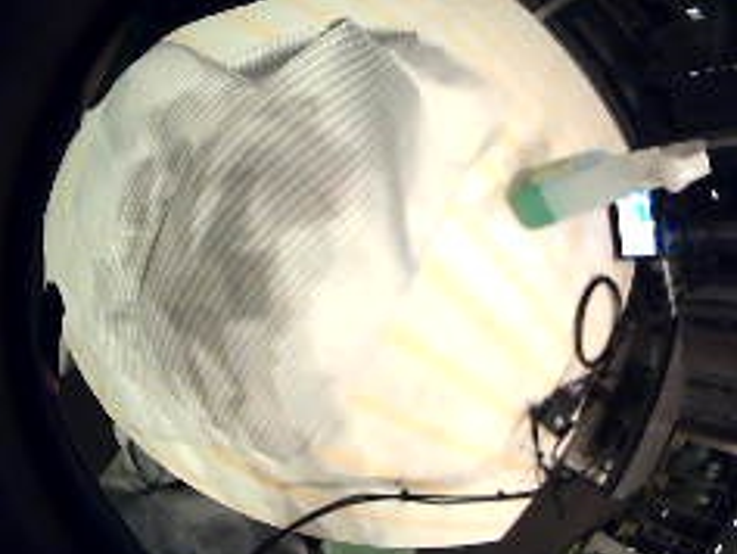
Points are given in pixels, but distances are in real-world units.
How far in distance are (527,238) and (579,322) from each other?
0.161 metres

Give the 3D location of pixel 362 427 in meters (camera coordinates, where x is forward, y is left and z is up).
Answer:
(0.203, 0.010, -0.145)

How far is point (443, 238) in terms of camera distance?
217 millimetres

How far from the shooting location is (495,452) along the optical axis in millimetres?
230

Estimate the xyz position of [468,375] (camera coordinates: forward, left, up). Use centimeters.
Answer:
(22.3, -10.3, -10.5)

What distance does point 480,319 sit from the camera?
224 millimetres

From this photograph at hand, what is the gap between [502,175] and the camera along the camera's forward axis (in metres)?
0.231

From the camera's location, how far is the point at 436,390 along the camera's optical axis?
8.52 inches

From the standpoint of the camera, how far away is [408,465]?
0.210m

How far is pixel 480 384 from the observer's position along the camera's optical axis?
0.226 metres

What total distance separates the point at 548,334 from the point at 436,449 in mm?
203

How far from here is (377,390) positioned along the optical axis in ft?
0.677

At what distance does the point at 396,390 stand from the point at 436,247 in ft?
0.466

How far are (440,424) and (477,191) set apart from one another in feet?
0.837

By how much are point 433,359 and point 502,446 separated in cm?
18.1

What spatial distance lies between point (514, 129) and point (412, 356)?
0.306 m

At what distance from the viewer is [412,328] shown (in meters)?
0.210

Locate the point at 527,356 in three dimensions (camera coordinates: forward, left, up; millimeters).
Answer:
(237, -190, -98)
